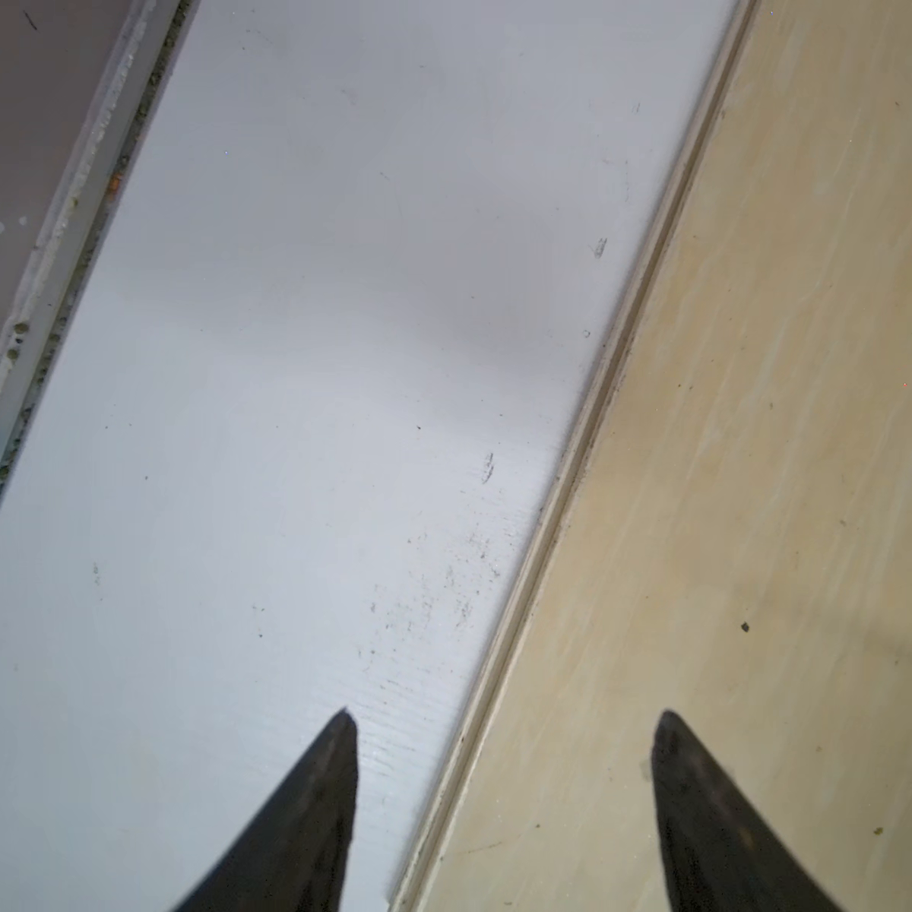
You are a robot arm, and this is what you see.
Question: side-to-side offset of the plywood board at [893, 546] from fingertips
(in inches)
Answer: 6.8 inches right

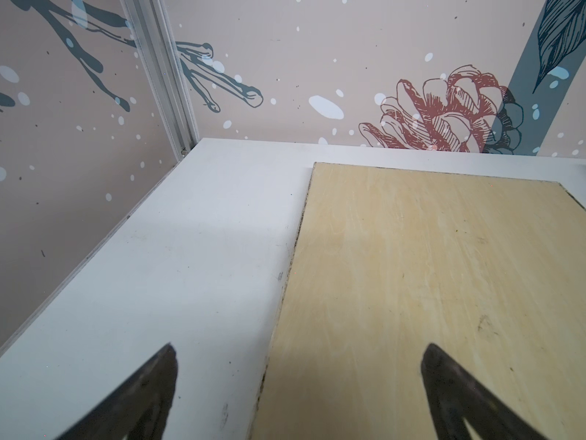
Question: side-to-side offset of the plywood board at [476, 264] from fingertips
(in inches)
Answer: 6.1 inches right

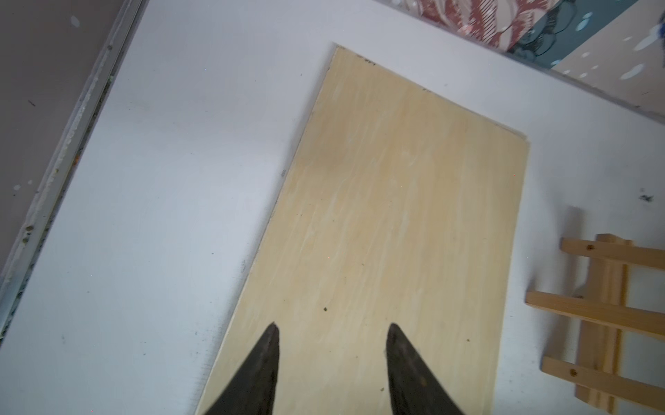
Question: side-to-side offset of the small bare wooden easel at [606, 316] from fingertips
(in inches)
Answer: 11.0 inches right

